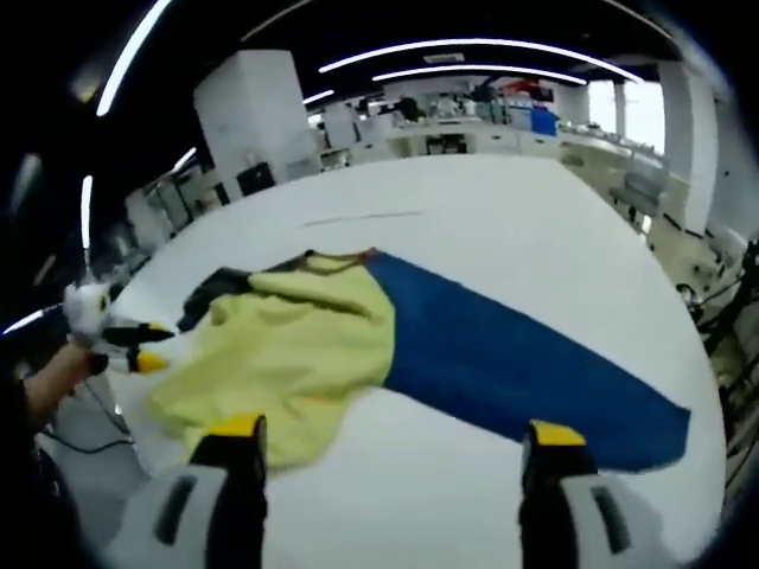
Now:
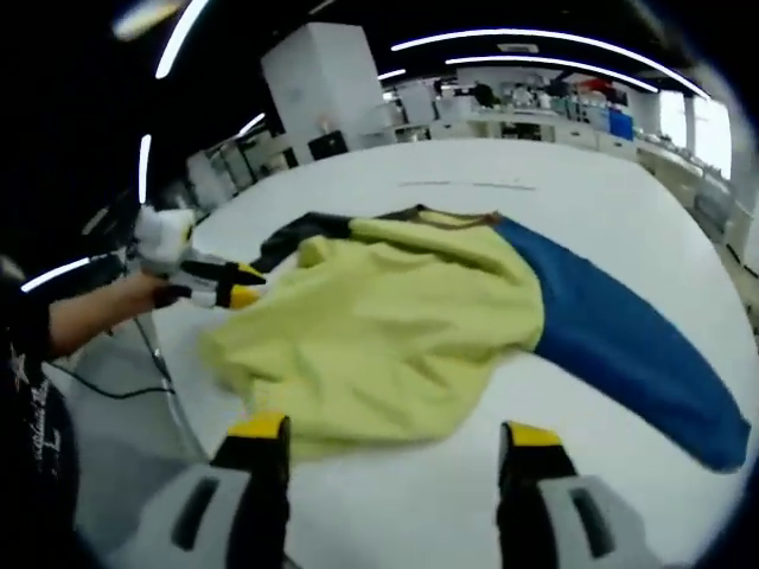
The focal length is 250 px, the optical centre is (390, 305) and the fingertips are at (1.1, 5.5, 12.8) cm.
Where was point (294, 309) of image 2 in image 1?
[208, 366]
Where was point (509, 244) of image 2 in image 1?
[376, 283]
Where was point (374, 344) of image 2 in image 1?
[259, 391]
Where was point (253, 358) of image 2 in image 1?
[184, 409]
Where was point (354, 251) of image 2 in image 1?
[250, 307]
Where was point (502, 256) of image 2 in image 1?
[364, 298]
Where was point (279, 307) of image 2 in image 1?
[196, 365]
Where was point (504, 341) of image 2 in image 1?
[353, 380]
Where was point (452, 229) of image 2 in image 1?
[329, 274]
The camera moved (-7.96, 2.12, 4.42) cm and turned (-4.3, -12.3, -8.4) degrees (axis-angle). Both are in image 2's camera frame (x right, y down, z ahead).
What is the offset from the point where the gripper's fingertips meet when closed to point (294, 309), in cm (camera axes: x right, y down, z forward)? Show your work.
Same point in image 1: (208, 366)
Lens distortion: too large to triangulate
Depth by eye ≈ 22.8 cm
Right of the camera ≈ -9.2 cm
Down from the camera ≈ 0.5 cm
Offset = (right, down, depth) − fingertips = (-9.2, 0.5, 22.8) − (1.1, 5.5, 12.8) = (-10.3, -5.0, 10.0) cm
Is that point where the fingertips would close? no
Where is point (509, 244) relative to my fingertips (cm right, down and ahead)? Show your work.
Same point in image 1: (376, 283)
Lens distortion: too large to triangulate
Depth by eye ≈ 25.4 cm
Right of the camera ≈ 13.5 cm
Down from the camera ≈ -6.8 cm
Offset = (right, down, depth) − fingertips = (13.5, -6.8, 25.4) − (1.1, 5.5, 12.8) = (12.4, -12.3, 12.6) cm
Is that point where the fingertips would close? no
